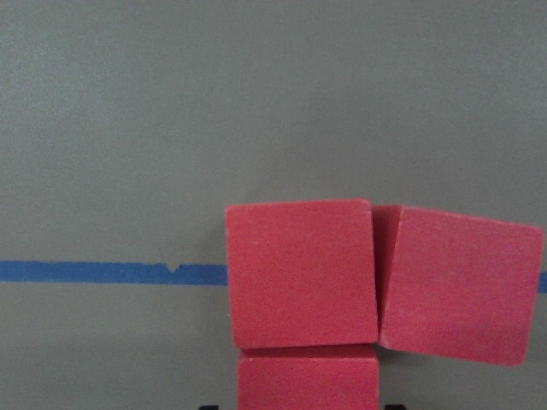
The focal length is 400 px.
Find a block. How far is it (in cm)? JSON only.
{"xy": [301, 256], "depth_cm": 14.0}
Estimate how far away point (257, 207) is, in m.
0.14
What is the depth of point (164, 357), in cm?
18.8
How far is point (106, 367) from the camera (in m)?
0.19
